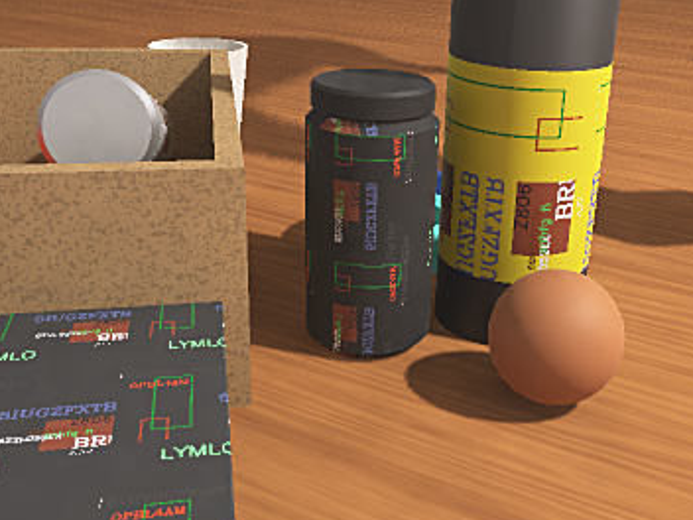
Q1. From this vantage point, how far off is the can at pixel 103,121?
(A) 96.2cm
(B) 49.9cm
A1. B

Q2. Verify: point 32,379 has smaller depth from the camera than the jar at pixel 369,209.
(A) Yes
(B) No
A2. A

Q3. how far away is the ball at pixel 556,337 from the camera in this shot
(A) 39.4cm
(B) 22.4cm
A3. A

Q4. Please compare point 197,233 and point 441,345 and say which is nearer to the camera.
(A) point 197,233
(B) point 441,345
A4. A

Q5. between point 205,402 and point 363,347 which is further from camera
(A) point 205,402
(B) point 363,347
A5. B

